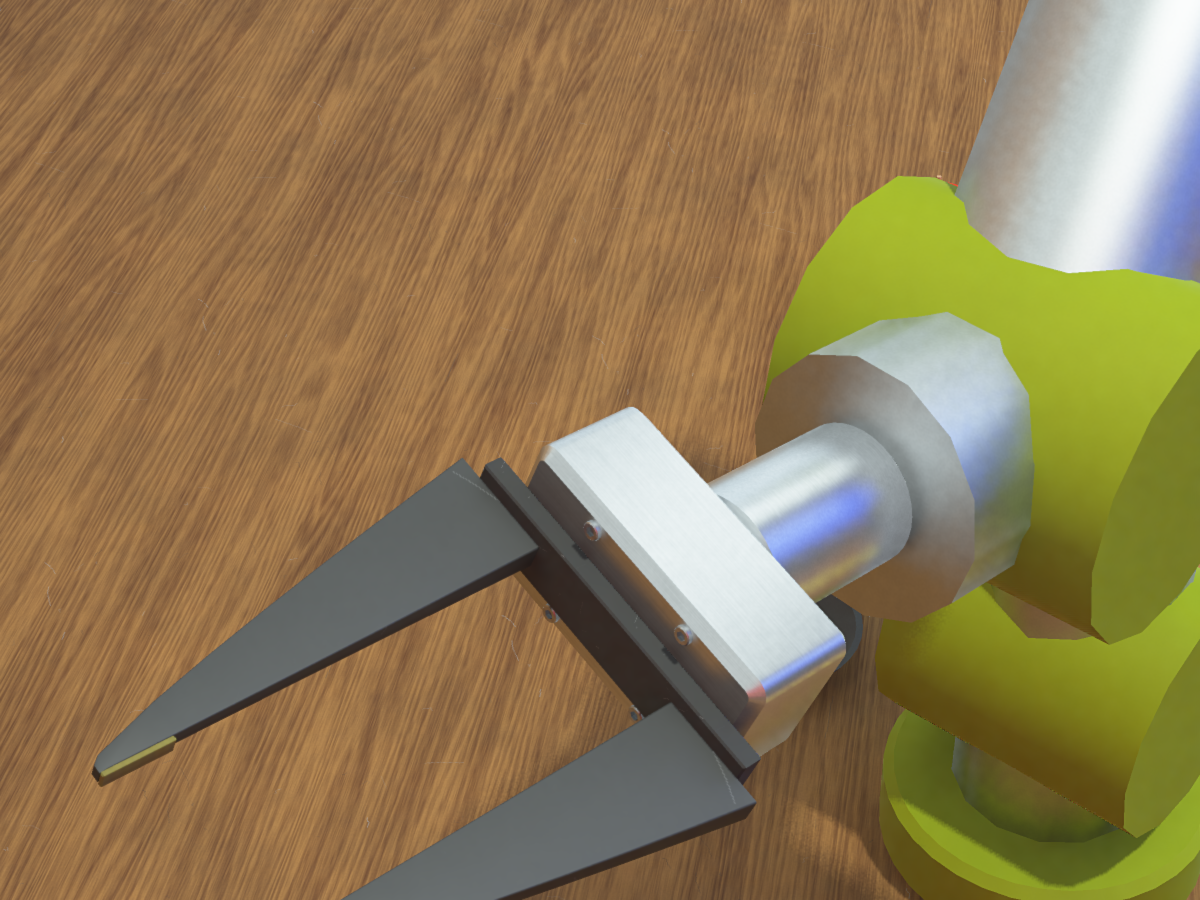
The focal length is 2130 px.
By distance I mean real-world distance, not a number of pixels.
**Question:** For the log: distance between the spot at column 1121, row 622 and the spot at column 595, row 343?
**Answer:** 23.2 inches.

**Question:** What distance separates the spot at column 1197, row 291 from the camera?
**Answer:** 22.6 inches.

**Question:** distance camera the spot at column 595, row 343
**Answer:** 45.3 inches.

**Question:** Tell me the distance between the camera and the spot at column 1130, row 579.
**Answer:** 22.8 inches.

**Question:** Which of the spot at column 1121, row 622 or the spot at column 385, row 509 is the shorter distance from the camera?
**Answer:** The spot at column 1121, row 622.

